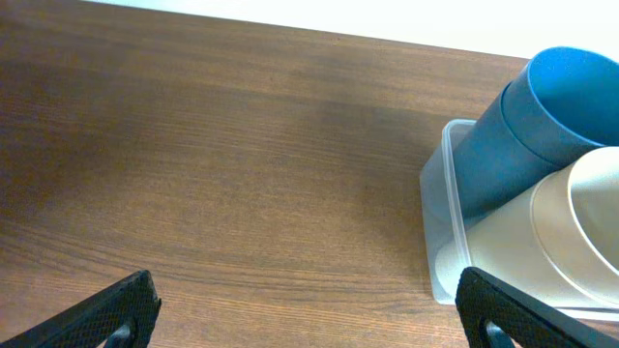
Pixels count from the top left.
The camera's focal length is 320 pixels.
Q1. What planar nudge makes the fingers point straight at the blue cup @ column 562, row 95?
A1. That's 8.2 in right and 0.7 in up.

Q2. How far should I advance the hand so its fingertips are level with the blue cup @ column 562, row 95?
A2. Close to 7.4 in.

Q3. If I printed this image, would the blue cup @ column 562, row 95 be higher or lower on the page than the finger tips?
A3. In the image, the blue cup @ column 562, row 95 appears higher than the finger tips.

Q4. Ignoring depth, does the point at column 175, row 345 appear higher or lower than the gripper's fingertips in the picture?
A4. The point at column 175, row 345 is lower in the picture.

